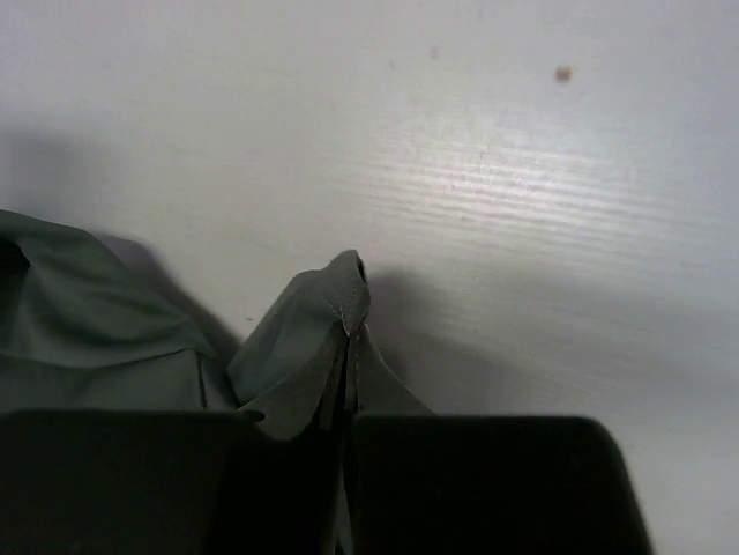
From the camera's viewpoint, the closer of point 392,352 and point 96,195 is point 392,352.
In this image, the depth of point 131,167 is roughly 264 millimetres.
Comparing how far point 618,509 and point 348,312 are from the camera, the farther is point 348,312.
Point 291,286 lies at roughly 219 millimetres from the camera.
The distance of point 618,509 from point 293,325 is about 170 millimetres.
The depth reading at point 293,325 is 192 millimetres.
